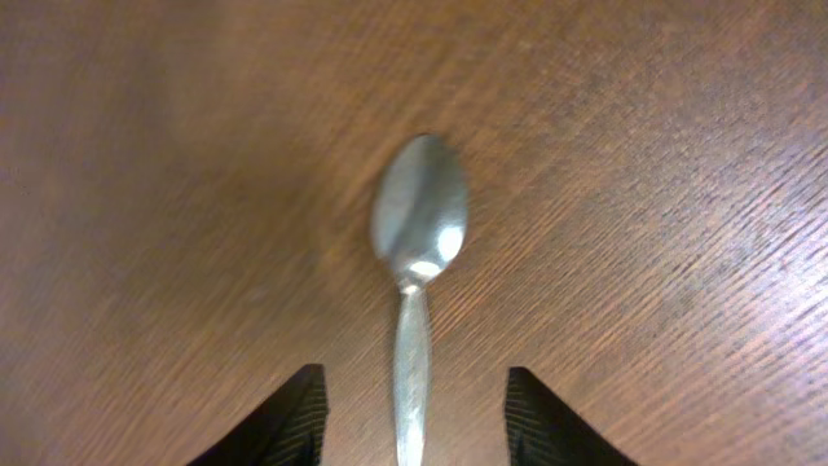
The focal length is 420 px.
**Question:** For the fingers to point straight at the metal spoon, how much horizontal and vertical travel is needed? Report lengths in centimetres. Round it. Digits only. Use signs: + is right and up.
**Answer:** (0, 2)

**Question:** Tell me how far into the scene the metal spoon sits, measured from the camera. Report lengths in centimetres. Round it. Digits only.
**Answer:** 13

